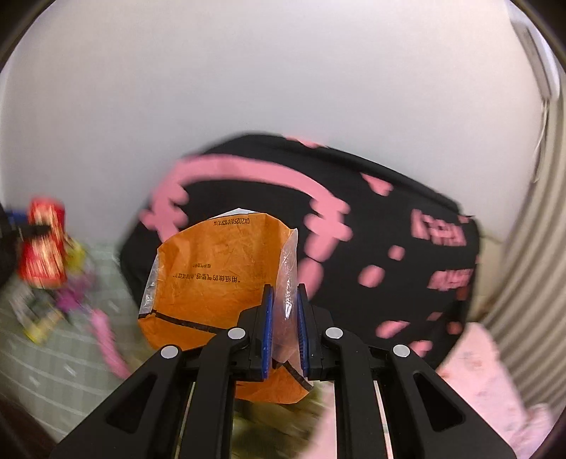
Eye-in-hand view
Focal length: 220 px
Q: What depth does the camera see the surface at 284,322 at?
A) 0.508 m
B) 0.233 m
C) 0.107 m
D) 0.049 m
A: C
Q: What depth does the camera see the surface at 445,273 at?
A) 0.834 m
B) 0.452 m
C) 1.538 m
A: B
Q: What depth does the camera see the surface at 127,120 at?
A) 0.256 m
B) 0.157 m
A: A
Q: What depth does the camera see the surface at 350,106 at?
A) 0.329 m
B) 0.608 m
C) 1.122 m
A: A
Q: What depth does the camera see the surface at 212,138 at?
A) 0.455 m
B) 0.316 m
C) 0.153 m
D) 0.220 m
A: B
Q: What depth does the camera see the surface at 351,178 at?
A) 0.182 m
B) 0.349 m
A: B
